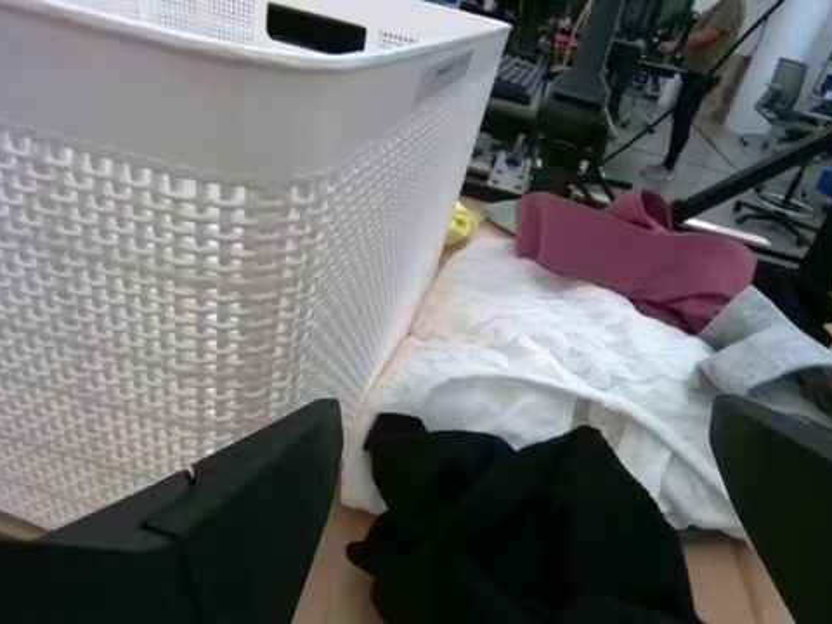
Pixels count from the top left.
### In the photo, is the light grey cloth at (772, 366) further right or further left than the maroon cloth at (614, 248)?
right

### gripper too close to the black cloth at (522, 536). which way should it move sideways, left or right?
left

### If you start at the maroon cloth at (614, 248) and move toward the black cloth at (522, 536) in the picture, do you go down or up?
down

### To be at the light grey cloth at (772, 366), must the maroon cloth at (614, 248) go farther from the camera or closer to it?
closer

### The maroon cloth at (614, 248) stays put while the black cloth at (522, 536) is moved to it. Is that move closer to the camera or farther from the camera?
farther

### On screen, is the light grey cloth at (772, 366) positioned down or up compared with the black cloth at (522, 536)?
up

